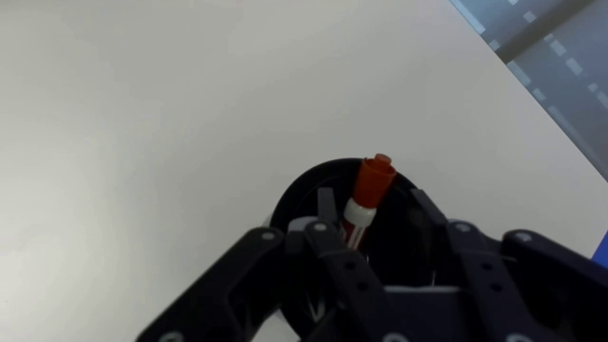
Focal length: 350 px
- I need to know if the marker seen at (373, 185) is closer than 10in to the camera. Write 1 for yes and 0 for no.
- 1
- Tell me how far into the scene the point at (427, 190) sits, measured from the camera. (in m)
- 0.312m.
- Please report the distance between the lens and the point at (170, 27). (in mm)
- 286mm.
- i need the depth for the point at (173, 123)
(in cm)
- 26.5cm.
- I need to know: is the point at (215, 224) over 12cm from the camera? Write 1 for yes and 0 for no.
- 1
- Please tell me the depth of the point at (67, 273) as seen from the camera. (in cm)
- 22.0cm.
